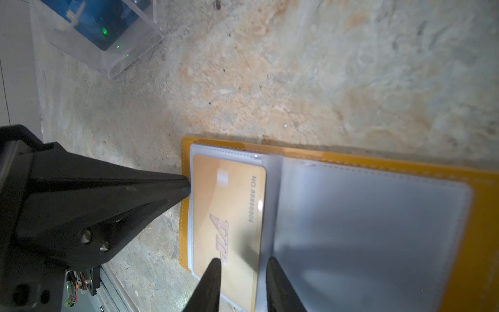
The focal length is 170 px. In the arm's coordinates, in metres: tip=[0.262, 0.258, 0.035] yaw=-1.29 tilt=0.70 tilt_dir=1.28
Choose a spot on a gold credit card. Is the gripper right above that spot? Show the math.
Gold credit card: at (227, 183)
Going straight down, the gripper lands at: (250, 257)
Error right in the image ≈ -0.016 m
Error up in the image ≈ 0.040 m
Image right, in the arm's axes = (cos(yaw), sin(yaw)) = (cos(-1.29), sin(-1.29)) = (0.277, -0.961)
Image up, in the arm's axes = (-sin(yaw), cos(yaw)) = (0.961, 0.277)
Move = error right × image right + error up × image up = -0.016 × (0.277, -0.961) + 0.040 × (0.961, 0.277) = (0.034, 0.026) m
New position = tip + move = (0.262, 0.258) + (0.034, 0.026) = (0.296, 0.284) m
Length of the move = √(0.034² + 0.026²) = 0.043 m
Lined up (within 0.02 m)? 0.043 ≥ 0.02, so no
